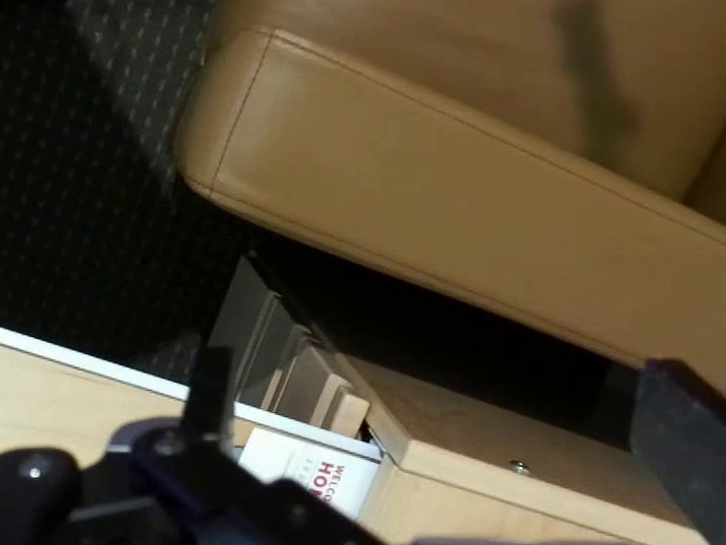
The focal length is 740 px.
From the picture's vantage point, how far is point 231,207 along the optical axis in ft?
1.38

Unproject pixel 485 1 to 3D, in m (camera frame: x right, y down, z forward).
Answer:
(0.105, -0.236, 0.665)

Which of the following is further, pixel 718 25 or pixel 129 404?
pixel 718 25

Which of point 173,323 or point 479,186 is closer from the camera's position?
point 479,186

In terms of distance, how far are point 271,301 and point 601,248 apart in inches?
14.90

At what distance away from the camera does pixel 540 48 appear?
27.03 inches

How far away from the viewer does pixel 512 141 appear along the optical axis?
17.97 inches

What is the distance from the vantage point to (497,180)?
0.46 m

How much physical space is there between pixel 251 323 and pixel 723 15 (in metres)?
0.56

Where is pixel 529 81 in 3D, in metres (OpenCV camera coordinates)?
(0.149, -0.172, 0.690)

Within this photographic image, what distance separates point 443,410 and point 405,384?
0.134 ft

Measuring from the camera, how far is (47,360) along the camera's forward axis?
39.8 cm

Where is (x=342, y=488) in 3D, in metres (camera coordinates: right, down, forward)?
(-0.013, 0.132, 0.450)

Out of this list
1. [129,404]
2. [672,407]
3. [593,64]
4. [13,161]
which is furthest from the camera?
[13,161]

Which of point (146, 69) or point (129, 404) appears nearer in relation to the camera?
point (129, 404)

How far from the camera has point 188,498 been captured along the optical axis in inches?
3.90

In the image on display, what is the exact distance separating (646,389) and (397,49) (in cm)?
53.7

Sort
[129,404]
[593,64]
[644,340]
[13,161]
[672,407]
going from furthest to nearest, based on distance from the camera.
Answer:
[13,161] → [593,64] → [644,340] → [129,404] → [672,407]

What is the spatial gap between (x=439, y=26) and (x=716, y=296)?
1.045 ft

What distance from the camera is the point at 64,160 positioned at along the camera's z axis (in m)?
1.06

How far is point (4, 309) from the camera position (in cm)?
106.6

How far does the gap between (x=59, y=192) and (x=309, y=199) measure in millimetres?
768

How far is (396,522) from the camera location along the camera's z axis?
1.417 feet
